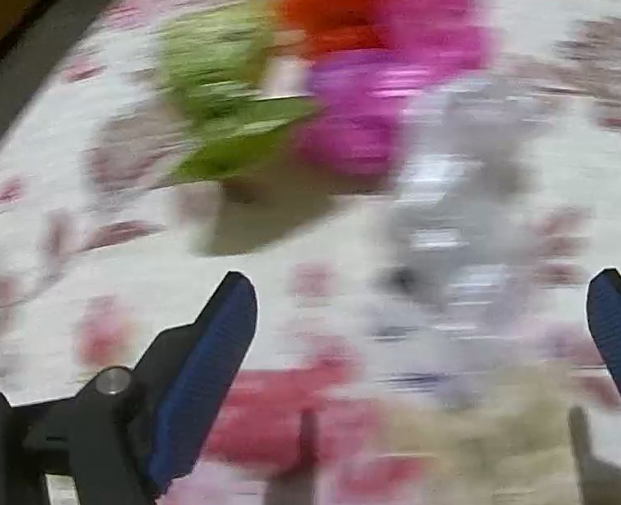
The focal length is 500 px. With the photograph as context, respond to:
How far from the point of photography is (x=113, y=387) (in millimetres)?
81

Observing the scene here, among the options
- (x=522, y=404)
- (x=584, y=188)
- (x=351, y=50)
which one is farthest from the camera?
(x=351, y=50)

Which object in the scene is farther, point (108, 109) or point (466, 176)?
point (108, 109)

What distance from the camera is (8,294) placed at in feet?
0.717

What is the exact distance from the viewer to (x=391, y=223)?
0.211 m

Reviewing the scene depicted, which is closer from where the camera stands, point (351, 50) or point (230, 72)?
point (351, 50)

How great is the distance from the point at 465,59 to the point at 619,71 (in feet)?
0.392

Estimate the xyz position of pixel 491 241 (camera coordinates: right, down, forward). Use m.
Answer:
(0.066, -0.003, 0.177)

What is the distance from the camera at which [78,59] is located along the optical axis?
34.6cm

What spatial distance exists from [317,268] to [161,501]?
4.38 inches

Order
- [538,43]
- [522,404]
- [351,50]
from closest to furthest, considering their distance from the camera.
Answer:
[522,404] → [351,50] → [538,43]

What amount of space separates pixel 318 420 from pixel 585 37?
0.286m

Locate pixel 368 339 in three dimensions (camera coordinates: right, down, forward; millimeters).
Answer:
(20, 32, 182)

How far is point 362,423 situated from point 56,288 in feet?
0.495

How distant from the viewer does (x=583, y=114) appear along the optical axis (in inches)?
9.10

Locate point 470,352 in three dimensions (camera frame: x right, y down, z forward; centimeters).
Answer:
(5.5, 3.7, 17.1)

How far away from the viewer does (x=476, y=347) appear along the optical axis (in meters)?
0.172

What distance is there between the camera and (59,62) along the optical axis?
4.561 feet

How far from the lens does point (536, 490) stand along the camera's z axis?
0.137 metres

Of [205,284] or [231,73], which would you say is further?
[231,73]

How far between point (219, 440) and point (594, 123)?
0.762 feet

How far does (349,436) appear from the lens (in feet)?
0.530

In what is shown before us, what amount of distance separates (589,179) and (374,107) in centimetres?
10.7
